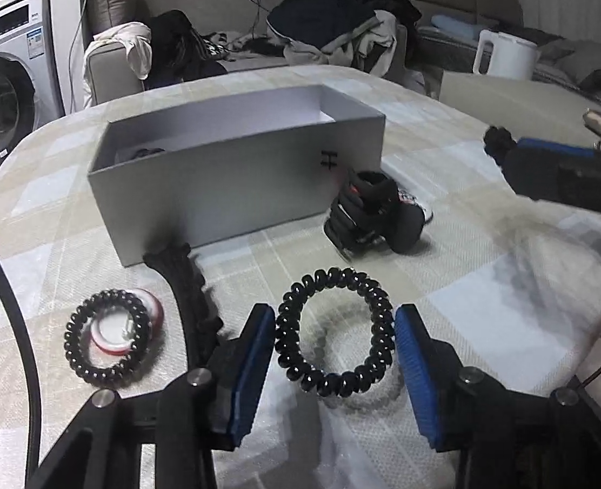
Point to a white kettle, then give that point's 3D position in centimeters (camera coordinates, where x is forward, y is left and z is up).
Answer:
(502, 54), at (71.6, -57.3, 55.1)

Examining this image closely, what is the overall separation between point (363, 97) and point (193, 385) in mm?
471

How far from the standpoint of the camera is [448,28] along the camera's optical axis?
1.732m

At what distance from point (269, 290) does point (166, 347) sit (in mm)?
61

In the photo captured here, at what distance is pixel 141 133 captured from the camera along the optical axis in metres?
0.219

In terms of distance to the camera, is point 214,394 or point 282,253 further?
point 282,253

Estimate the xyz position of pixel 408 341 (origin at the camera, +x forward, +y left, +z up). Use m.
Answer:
(0.096, -0.033, -0.030)

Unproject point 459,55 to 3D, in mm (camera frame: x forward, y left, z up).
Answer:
(1615, -940, 1149)

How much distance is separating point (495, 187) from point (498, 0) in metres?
3.198

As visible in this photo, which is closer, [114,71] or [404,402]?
[404,402]

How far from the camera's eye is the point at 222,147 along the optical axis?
0.161 m

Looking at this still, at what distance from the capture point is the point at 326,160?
0.194 meters

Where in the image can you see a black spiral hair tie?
(334, 385)

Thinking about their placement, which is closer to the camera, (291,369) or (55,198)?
(291,369)

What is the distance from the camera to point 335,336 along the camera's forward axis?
5.95 inches

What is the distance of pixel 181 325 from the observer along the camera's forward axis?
6.16 inches

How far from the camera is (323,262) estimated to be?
0.190 m

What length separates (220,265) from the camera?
0.617 ft

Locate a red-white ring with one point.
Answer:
(113, 329)

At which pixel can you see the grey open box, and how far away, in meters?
(237, 185), 0.179 meters

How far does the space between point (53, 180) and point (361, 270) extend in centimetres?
33.2
